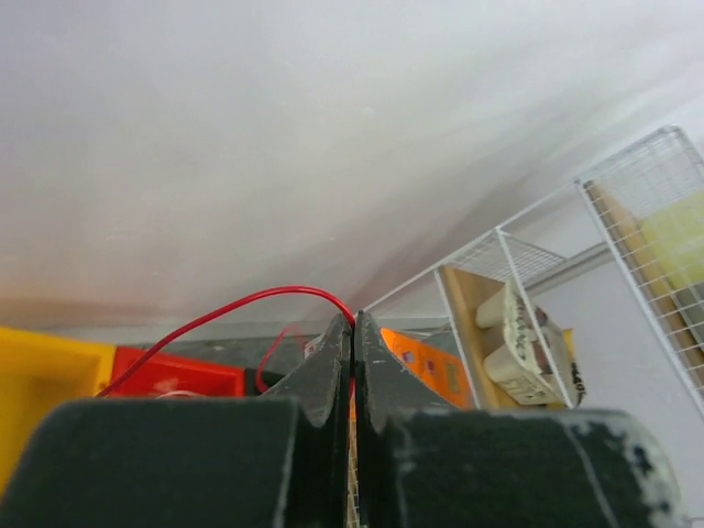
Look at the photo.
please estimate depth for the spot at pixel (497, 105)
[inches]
12.7 inches
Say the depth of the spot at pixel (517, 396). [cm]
41.2 centimeters
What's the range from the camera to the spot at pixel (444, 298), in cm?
44.7 centimeters
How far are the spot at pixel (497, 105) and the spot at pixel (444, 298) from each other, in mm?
200 millimeters
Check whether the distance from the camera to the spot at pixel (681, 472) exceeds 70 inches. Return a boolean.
false
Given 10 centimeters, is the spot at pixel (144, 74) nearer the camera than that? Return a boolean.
false
